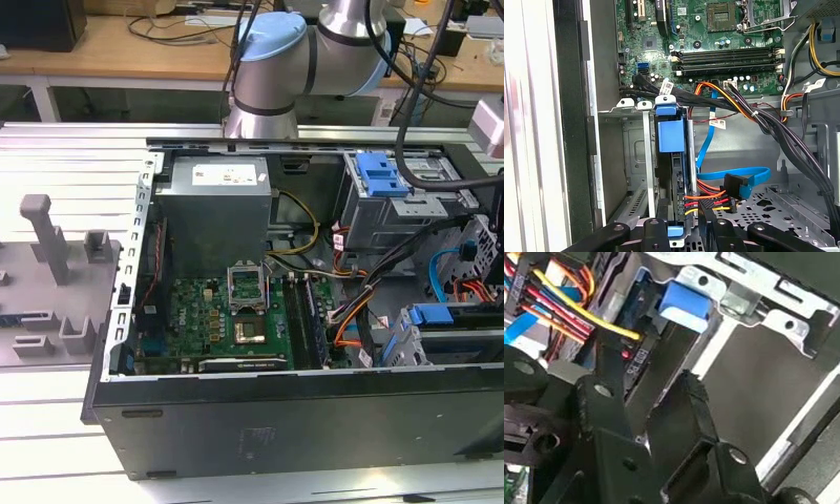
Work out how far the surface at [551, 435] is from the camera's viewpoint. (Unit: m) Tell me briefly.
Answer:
Close to 0.106 m.
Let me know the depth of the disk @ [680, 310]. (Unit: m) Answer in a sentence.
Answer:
Its depth is about 0.162 m.
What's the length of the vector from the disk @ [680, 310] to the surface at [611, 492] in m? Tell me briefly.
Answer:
Approximately 0.094 m.
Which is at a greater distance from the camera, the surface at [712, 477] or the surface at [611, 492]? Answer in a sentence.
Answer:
My answer is the surface at [712, 477].
